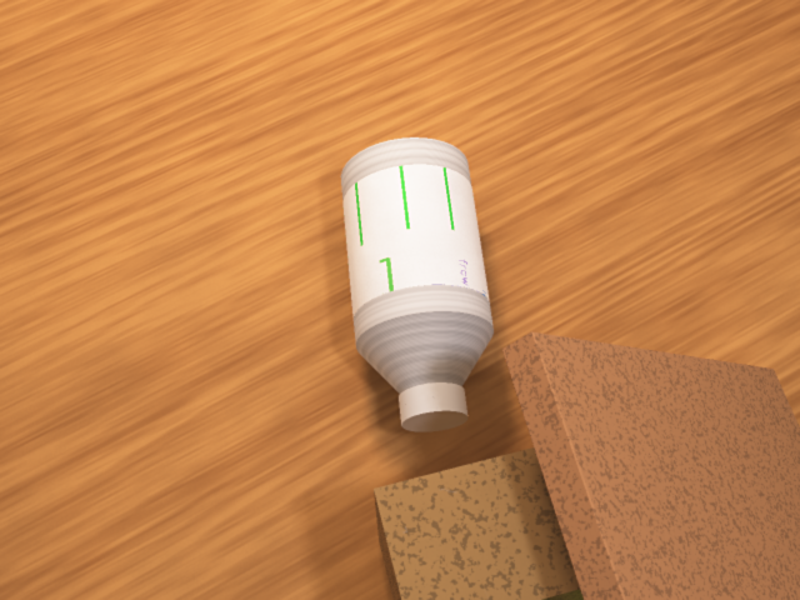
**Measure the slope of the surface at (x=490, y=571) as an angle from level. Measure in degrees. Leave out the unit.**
0

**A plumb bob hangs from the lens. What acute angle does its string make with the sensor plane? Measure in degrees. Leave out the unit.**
66

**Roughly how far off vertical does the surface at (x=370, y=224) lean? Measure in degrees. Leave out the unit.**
51

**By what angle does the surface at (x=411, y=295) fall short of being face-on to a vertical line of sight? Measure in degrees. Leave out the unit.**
10

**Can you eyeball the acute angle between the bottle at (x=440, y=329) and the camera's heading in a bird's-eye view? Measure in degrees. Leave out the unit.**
6

